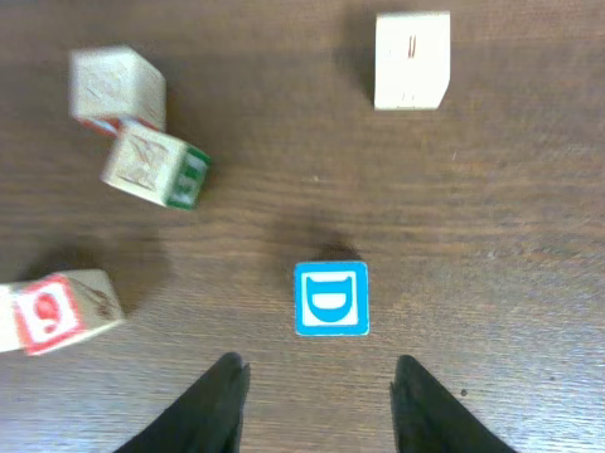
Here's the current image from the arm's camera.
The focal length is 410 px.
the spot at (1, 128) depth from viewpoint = 9 inches.
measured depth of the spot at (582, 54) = 8 inches.
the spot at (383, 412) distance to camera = 8 inches.
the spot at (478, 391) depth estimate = 7 inches.
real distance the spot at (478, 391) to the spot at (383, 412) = 2 inches.
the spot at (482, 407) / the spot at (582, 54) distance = 7 inches.
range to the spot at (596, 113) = 7 inches.
